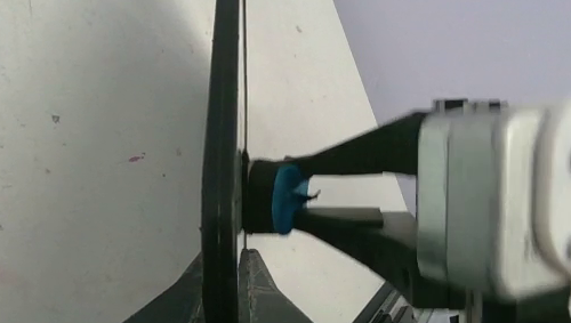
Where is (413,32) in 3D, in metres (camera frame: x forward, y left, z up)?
(0.751, -0.186, 0.187)

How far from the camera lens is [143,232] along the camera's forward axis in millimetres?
281

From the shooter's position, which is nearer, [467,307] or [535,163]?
[535,163]

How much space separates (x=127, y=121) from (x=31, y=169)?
79mm

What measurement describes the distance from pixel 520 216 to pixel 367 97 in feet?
2.183

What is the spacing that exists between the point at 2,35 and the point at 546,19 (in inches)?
25.98

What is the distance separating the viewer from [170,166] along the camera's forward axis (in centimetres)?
32.1

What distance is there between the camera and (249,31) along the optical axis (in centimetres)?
48.7

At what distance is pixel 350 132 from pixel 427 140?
52.3 cm

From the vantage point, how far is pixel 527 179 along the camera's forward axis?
106mm

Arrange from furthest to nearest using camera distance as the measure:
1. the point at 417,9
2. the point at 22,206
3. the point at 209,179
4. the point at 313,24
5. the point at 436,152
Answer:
1. the point at 417,9
2. the point at 313,24
3. the point at 22,206
4. the point at 436,152
5. the point at 209,179

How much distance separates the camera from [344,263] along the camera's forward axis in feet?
1.657

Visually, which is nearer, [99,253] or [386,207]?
[99,253]

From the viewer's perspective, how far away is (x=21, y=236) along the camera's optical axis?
0.705ft

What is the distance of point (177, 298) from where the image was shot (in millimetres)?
99

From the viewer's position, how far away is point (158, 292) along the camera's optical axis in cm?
27.5

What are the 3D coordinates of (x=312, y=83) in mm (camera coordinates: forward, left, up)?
(586, -30, 89)

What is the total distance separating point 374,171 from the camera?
0.199 meters

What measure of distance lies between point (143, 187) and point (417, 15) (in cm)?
57.6

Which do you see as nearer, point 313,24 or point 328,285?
point 328,285

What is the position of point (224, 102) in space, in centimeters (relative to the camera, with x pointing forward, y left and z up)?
(9.9, 1.2, 1.2)

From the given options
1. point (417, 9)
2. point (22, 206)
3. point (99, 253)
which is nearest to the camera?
point (22, 206)

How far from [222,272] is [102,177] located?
0.667 feet
